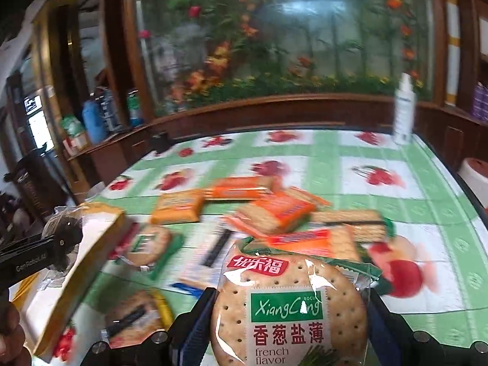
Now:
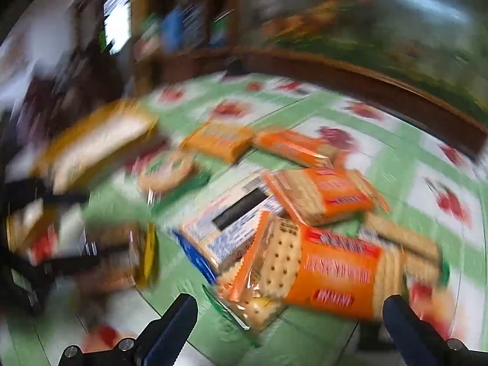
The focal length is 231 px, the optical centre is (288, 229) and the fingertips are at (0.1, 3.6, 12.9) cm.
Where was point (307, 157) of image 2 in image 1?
[251, 192]
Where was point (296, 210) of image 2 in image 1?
[259, 231]
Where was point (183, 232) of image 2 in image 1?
[182, 280]
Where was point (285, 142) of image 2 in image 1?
[230, 188]
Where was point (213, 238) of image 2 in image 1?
[208, 274]
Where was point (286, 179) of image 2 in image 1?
[242, 214]
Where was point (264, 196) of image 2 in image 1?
[232, 232]
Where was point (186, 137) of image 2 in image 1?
[151, 214]
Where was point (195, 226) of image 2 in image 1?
[189, 272]
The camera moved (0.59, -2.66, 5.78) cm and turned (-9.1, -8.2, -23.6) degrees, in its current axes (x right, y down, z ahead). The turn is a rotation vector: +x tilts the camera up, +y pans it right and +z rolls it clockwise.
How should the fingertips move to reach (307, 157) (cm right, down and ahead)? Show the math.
Same point in image 1: (251, 192)
Lens distortion: small
With the camera's turn undone = (251, 192) rotated by (9.1, 8.2, 23.6) degrees = (309, 149)
Parallax in y = 149 − 157 = -8 px, too small to triangulate
Estimated depth ≈ 25.6 cm
Right of the camera ≈ 2.2 cm
Down from the camera ≈ -8.4 cm
Offset = (right, down, depth) − fingertips = (2.2, -8.4, 25.6) − (0.1, 3.6, 12.9) = (2.1, -12.0, 12.7) cm
Between the fingers? no
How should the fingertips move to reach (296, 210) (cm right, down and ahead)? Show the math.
Same point in image 1: (259, 231)
Lens distortion: small
With the camera's turn undone = (259, 231) rotated by (9.1, 8.2, 23.6) degrees = (300, 190)
Parallax in y = 190 − 210 = -20 px
Pixels from centre = 190 − 229 = -39 px
Depth = (focal length × move down − pixels from centre × move ahead) / parallax = (231 × (-2.66) − (-39) × 5.78) / (-20) = (-614.46 − (-225.42)) / (-20) = -389.04 / (-20) = 19.5 cm
Right of the camera = (x − centre x) × depth / focal length = (296 − 288) × 19.5 / 231 = 0.7 cm
Down from the camera = (y − centre y) × depth / focal length = (210 − 229) × 19.5 / 231 = -1.6 cm
Offset = (right, down, depth) − fingertips = (0.7, -1.6, 19.5) − (0.1, 3.6, 12.9) = (0.6, -5.2, 6.6) cm
Between the fingers? no
